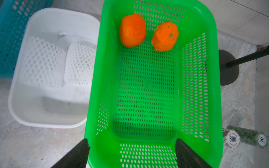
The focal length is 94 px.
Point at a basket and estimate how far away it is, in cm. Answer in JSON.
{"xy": [101, 81], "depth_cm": 18.3}
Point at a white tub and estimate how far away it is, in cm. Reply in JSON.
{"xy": [43, 113], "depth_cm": 23.6}
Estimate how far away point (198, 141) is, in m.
0.217
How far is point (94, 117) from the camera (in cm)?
17.0
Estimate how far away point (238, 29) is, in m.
0.349
